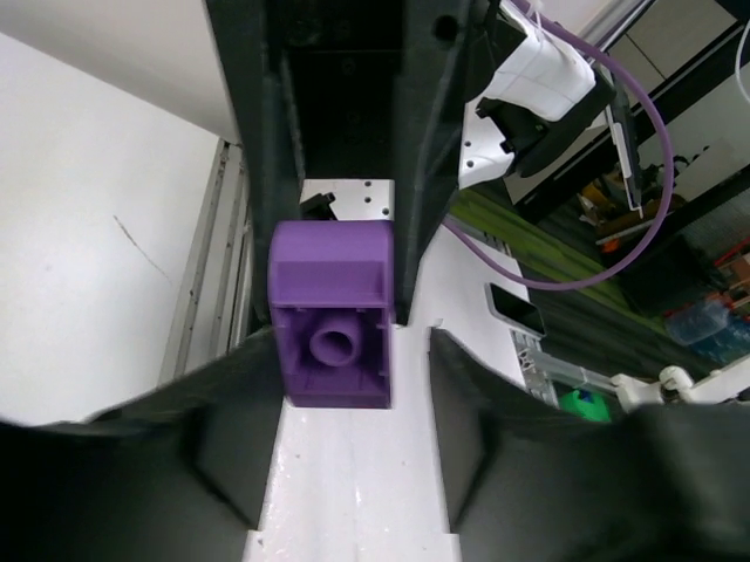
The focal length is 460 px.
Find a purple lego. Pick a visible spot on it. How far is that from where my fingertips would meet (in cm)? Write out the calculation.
Where the fingertips would meet: pixel (356, 336), depth ≈ 14.9 cm
Purple lego: pixel (332, 266), depth ≈ 12.2 cm
Forward = object depth − fingertip depth = 12.2 − 14.9 = -2.7 cm
Right of the fingertips ≈ -0.5 cm
Down from the fingertips ≈ -2.2 cm
Total distance = √(forward² + right² + down²) = √((-2.7)² + (-0.5)² + (-2.2)²) = 3.5 cm
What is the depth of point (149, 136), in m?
0.588
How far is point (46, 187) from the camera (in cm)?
46.6
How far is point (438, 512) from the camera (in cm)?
54.3
